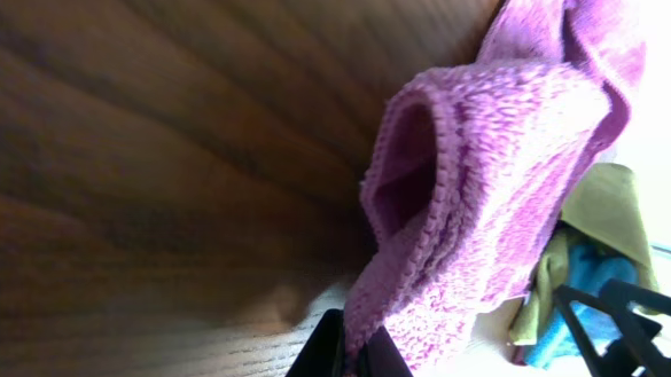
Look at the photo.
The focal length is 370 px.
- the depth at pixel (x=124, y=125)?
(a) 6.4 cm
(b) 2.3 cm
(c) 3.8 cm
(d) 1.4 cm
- a
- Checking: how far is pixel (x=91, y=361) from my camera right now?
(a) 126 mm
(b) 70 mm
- b
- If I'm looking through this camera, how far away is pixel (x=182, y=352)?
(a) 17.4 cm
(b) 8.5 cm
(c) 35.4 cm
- b
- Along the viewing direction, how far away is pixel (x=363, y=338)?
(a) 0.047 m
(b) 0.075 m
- b
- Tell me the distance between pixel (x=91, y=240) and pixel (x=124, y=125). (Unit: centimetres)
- 2.0 cm
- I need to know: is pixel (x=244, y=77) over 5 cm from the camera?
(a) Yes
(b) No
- a
